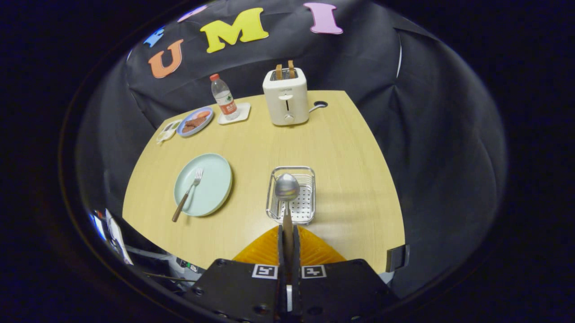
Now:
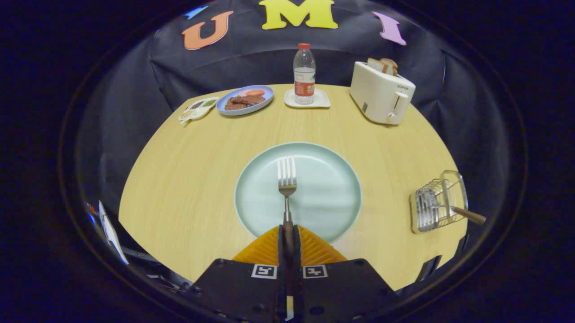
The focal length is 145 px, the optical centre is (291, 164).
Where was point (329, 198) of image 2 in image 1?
[217, 188]
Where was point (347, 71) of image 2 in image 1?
hidden
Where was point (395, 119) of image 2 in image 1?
[292, 119]
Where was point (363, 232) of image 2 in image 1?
[233, 212]
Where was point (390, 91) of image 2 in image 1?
[274, 96]
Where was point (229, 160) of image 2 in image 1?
[179, 167]
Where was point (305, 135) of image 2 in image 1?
[220, 146]
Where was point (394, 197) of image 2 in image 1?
[266, 189]
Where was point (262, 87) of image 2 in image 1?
[208, 108]
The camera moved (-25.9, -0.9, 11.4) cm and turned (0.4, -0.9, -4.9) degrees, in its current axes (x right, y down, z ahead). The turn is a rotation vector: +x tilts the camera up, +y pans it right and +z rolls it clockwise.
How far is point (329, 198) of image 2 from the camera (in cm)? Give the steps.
Same point in image 1: (217, 188)
Lens distortion: too large to triangulate
Estimated depth ≈ 23.1 cm
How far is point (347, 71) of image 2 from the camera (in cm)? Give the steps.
Same point in image 1: hidden, so can't triangulate
Estimated depth ≈ 51.4 cm
